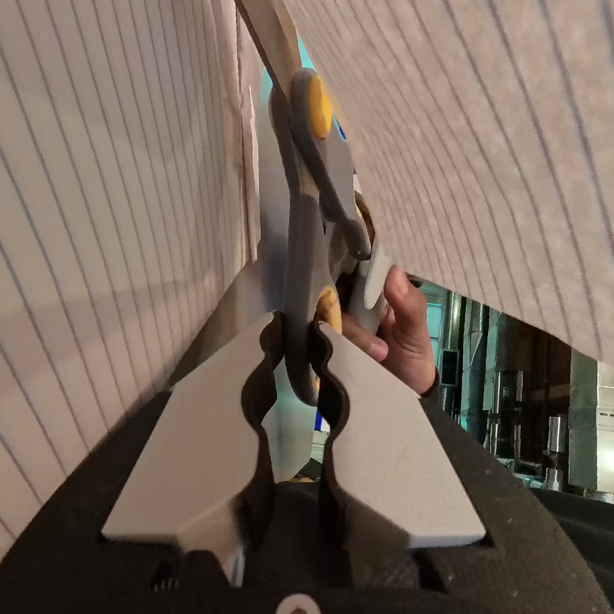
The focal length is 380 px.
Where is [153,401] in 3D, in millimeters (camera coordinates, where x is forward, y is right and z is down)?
(90, -37, 24)

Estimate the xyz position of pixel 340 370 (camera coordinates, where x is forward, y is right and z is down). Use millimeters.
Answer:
(103, 9, 18)

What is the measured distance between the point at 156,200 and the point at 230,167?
0.06 metres

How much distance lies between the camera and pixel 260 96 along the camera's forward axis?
188 mm

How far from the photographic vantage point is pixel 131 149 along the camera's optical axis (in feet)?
0.28

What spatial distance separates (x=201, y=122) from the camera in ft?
0.40

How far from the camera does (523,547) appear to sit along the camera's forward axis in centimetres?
5.8

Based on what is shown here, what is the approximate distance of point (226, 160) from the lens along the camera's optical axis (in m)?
0.15

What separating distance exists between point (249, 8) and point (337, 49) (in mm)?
28

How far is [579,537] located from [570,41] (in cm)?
29.6

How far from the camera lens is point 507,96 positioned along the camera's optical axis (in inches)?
2.62

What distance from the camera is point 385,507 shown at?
6.4 centimetres

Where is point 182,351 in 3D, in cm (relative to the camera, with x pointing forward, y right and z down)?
(11.9, -3.9, 1.5)

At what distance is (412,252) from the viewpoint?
13.8 centimetres

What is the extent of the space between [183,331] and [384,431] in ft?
0.22

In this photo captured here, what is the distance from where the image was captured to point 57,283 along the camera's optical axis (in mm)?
66
